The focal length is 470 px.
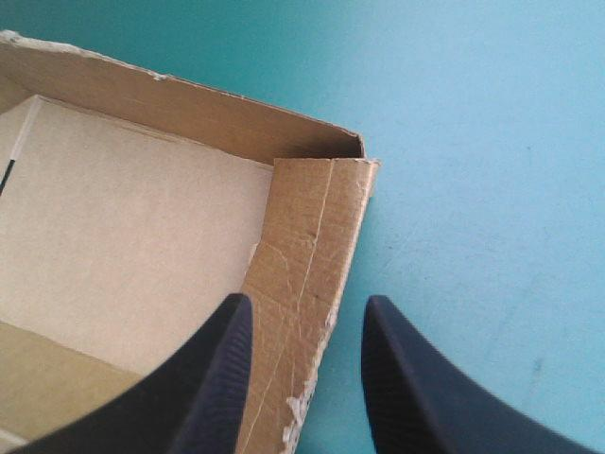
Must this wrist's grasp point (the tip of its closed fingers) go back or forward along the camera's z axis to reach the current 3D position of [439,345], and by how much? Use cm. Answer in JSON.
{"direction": "forward", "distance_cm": 18.5}

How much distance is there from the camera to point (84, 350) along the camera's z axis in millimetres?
324

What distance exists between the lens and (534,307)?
0.301m

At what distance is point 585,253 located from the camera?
0.986 ft

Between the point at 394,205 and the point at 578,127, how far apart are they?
12.9 cm

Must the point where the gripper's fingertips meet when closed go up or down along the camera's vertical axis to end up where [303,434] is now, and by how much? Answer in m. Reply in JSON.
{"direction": "down", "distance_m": 0.119}

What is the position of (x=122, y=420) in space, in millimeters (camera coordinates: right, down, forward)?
(-25, 30, 66)

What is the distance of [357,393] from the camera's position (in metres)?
0.309

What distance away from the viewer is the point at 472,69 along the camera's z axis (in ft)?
1.066

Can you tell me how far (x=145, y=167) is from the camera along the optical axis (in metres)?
0.340

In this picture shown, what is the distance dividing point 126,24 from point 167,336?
0.243 meters

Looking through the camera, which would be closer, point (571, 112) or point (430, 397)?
point (430, 397)

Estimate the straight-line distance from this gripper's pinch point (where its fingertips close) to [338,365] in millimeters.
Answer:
207

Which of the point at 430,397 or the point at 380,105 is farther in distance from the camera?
the point at 380,105

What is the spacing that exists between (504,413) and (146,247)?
0.968 ft

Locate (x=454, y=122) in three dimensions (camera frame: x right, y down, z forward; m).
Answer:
(0.105, -0.057, 0.323)

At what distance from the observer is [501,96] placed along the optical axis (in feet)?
1.052

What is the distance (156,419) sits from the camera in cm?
6.7

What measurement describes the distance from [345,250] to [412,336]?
0.094m

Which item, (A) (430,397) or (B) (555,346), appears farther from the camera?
(B) (555,346)

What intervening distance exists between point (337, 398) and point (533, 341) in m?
0.131

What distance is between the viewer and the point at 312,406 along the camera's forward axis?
1.022 feet

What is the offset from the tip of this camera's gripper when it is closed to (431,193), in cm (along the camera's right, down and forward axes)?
(8.8, -4.0, 19.8)

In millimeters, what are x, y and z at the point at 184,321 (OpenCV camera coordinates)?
(-80, 79, 320)

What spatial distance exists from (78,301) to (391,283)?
0.715 feet
